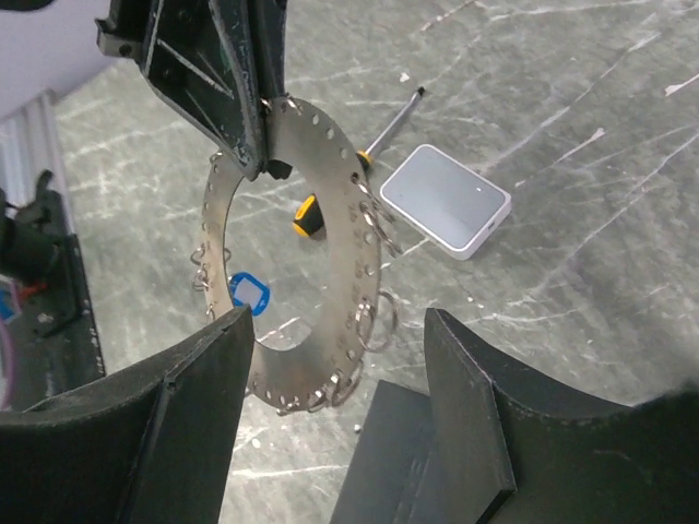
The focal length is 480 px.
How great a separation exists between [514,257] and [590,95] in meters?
0.175

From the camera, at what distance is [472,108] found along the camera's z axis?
1.547ft

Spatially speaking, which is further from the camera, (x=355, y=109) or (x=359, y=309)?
(x=355, y=109)

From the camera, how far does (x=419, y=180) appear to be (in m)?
0.436

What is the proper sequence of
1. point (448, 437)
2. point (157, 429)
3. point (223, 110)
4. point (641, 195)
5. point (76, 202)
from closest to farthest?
point (157, 429) → point (448, 437) → point (223, 110) → point (641, 195) → point (76, 202)

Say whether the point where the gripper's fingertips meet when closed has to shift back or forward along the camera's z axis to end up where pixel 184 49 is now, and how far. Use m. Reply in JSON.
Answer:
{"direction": "forward", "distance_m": 0.074}

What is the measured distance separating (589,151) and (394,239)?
19.1cm

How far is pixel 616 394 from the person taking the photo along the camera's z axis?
347 millimetres

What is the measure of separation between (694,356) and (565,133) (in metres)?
0.215

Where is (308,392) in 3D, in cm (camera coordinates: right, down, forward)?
(-1.7, 5.4, 19.7)

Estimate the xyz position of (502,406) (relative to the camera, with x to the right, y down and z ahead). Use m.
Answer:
(0.023, 0.022, 0.071)

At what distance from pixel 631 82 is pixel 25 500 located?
51.4 centimetres

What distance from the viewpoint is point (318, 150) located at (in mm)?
187

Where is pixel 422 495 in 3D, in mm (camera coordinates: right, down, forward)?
(53, 169, 342)

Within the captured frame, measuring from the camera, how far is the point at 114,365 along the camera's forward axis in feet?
1.649

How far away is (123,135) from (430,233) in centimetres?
45.1

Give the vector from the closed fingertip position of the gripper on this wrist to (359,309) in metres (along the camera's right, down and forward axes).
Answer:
(0.007, -0.001, 0.023)

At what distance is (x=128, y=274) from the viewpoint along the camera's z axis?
1.776 ft

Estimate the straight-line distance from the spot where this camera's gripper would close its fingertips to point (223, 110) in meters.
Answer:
0.128

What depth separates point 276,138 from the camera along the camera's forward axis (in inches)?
8.20

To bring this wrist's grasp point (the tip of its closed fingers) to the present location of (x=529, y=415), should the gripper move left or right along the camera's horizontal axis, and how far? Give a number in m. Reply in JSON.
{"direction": "right", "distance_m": 0.027}

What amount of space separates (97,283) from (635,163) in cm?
57.0

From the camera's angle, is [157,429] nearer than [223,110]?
Yes

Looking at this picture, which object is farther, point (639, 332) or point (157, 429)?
point (639, 332)

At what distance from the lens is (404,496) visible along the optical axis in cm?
34.5

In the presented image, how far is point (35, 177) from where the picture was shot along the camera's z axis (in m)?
0.650

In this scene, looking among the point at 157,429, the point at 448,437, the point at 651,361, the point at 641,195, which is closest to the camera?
the point at 157,429
